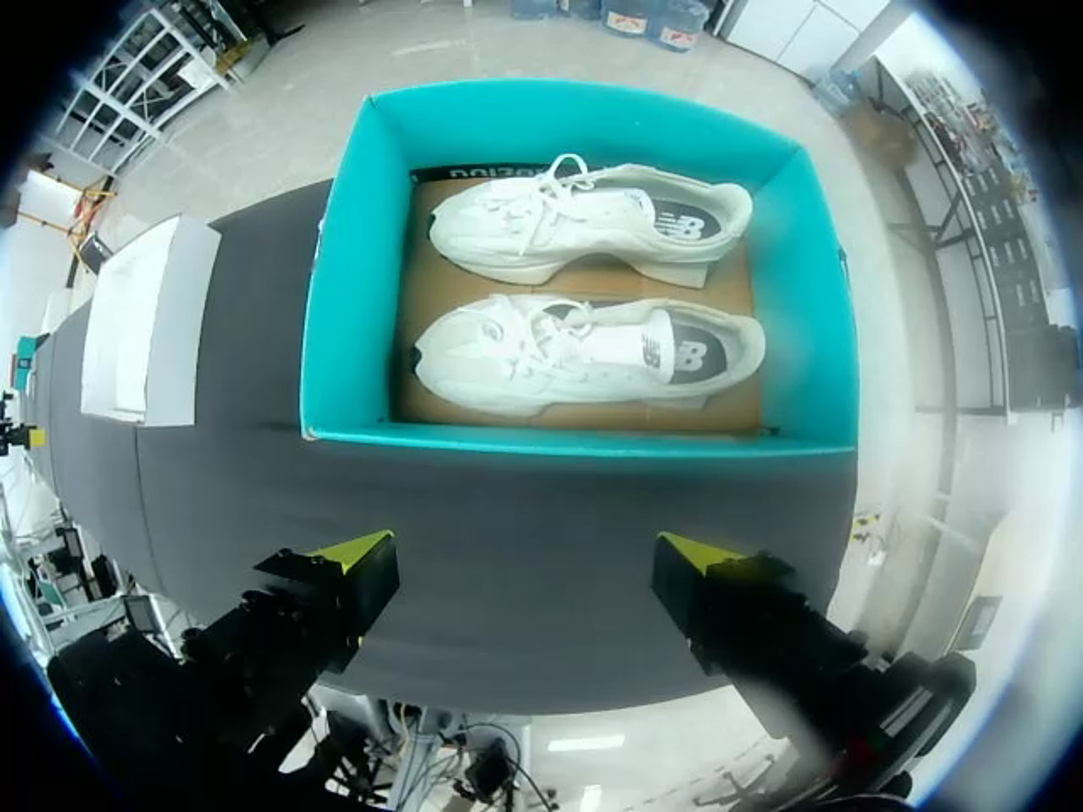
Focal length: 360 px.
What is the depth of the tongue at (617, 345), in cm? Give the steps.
Real size ~ 6.6 cm
Edge pixels: (582, 345), (674, 345)
Size in pixels = 674 - 582 = 92 px
Depth = focal length * real size / size in pixels = 360 * 6.6 / 92 = 25.8 cm
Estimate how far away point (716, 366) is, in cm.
26.4
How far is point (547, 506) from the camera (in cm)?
34.7
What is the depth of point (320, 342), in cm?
20.7
